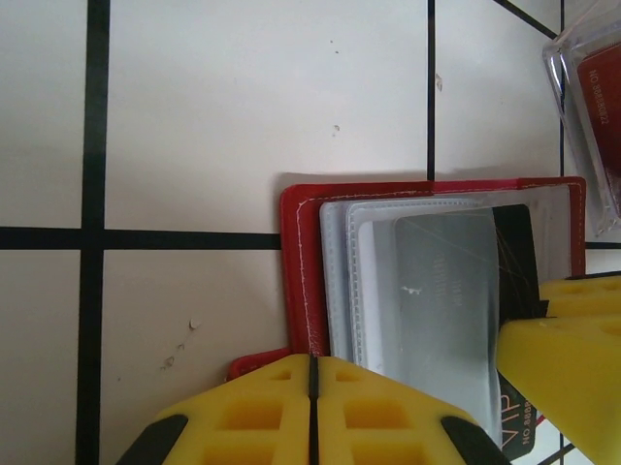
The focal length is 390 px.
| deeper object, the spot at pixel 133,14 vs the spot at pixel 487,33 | the spot at pixel 487,33 |
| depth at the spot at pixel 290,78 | 9.8 centimetres |
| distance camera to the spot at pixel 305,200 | 9.7 centimetres |
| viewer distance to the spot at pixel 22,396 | 6.7 centimetres |
